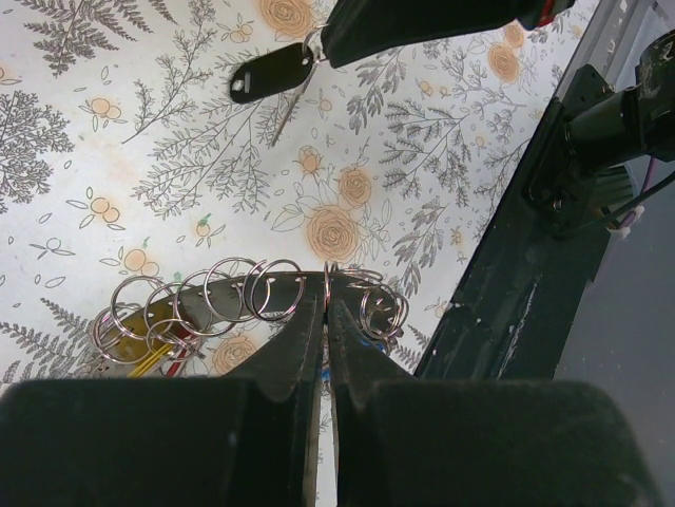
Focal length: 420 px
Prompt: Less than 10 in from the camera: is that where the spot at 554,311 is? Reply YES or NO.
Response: NO

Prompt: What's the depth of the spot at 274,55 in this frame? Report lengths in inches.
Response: 7.3

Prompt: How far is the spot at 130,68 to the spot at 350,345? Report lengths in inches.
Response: 9.7

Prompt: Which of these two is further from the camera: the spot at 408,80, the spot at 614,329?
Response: spot at 614,329

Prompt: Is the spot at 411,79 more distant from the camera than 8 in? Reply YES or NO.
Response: YES

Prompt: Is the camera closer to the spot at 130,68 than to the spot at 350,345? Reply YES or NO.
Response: NO

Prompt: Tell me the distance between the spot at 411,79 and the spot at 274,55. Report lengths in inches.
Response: 7.6

